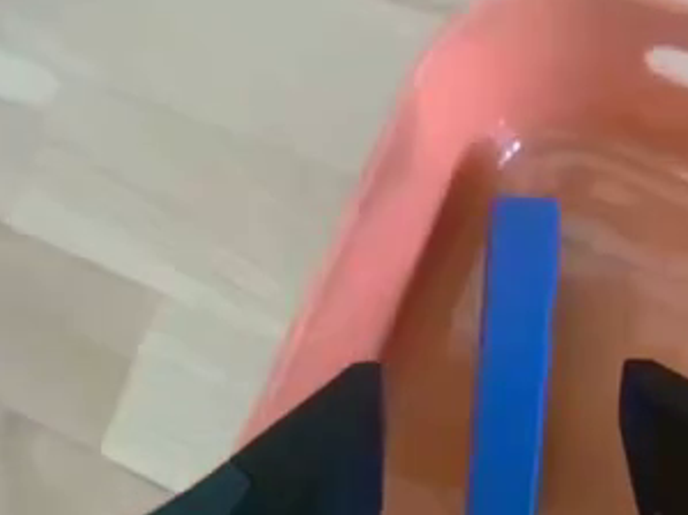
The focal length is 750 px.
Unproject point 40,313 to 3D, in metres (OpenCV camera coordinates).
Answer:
(-0.082, 0.015, 0.211)

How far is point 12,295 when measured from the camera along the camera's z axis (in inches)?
8.44

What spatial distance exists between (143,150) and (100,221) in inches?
0.90

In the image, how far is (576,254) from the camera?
0.17m

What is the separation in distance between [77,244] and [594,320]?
139 mm

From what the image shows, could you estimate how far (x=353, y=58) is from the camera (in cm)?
19.3

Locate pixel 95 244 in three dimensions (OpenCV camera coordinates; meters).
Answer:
(-0.066, -0.003, 0.209)

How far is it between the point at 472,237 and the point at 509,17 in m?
0.06

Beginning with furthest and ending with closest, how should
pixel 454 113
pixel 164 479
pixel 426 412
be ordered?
pixel 164 479, pixel 426 412, pixel 454 113

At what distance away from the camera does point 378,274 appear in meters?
0.16

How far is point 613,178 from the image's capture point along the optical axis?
0.17m

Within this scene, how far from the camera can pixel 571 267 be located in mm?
167

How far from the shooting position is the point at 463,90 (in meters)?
0.15

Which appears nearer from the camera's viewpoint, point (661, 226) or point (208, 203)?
point (661, 226)

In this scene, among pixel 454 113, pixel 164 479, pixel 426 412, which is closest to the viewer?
pixel 454 113

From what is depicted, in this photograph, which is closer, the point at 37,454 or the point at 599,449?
the point at 599,449

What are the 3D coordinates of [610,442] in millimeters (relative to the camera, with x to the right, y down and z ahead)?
(60, 42, 160)

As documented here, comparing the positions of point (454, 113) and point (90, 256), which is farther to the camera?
point (90, 256)

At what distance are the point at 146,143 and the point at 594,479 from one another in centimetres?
14.4

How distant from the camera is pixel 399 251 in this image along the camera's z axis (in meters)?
0.16

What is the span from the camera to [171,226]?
0.20m

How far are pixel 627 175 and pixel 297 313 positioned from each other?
8.7 centimetres
